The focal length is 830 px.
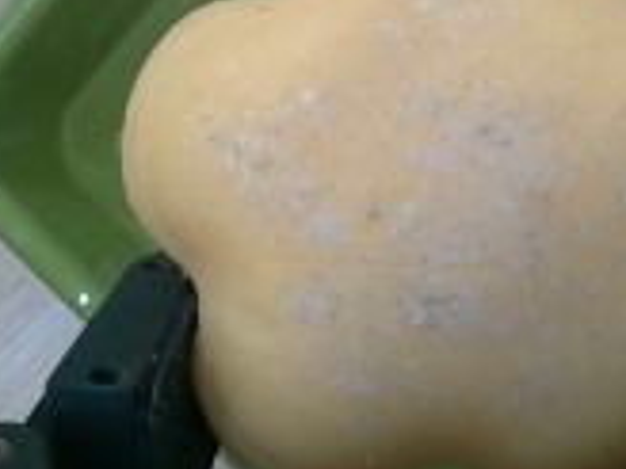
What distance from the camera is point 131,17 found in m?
0.145

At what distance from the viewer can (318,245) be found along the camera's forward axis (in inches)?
2.73

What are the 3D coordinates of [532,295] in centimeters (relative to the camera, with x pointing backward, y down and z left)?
(-6.8, 0.5, -1.8)

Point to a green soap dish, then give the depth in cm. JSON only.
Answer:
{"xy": [40, 123], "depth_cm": 14.2}

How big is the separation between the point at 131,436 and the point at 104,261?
0.068 metres

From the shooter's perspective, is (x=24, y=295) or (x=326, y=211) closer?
(x=326, y=211)

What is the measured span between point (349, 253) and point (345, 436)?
1.6 cm

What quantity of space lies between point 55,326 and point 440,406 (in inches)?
4.66

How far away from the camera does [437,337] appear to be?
0.227 feet

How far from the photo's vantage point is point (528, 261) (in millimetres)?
68

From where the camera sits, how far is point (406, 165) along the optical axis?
0.068 m

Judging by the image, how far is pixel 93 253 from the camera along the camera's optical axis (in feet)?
0.438

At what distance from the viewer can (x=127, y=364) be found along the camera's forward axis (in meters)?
0.072

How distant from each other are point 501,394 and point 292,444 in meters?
0.019

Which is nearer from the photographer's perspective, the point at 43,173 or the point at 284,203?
the point at 284,203

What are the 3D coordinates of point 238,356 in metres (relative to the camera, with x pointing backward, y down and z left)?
(-0.073, 0.011, 0.006)

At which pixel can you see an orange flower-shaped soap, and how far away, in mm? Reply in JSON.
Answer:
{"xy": [467, 181], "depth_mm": 68}

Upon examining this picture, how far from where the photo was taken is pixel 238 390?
0.074 meters

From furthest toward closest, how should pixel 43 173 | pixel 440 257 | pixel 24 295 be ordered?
pixel 24 295
pixel 43 173
pixel 440 257
